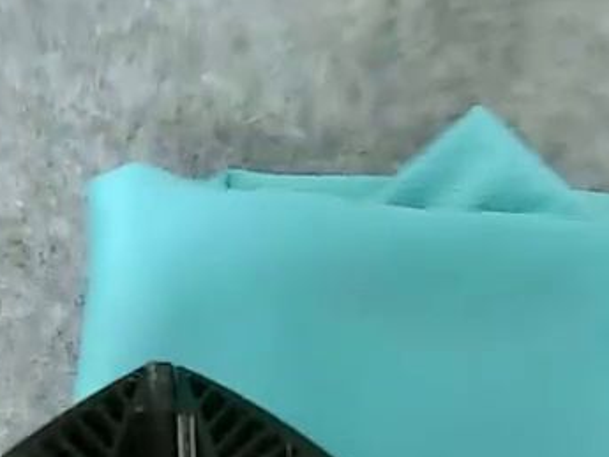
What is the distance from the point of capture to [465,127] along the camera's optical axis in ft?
0.521

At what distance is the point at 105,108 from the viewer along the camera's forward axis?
0.145 meters

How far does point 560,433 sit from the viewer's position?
0.144 m

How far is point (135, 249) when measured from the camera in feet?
0.433

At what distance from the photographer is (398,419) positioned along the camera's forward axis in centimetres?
13.9

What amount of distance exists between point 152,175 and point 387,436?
0.061 meters

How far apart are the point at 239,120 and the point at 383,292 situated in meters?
0.042

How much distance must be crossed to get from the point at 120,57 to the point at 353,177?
0.048 meters

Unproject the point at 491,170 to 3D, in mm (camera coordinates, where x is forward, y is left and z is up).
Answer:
(152, -34, 10)

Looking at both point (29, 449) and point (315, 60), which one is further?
point (315, 60)

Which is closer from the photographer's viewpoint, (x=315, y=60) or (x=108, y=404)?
(x=108, y=404)

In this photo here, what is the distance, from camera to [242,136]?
0.493 feet

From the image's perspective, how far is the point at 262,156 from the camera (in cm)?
15.1

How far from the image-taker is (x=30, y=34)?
142 mm

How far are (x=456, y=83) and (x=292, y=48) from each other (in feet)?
0.107

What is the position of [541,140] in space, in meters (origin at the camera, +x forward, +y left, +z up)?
(0.164, -0.045, 0.017)

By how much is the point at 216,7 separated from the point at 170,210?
0.139 ft

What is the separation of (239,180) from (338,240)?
0.079 ft

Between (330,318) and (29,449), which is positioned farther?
(330,318)

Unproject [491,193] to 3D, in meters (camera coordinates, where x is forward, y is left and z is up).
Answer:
(0.147, -0.033, 0.006)

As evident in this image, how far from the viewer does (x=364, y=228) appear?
13.8cm
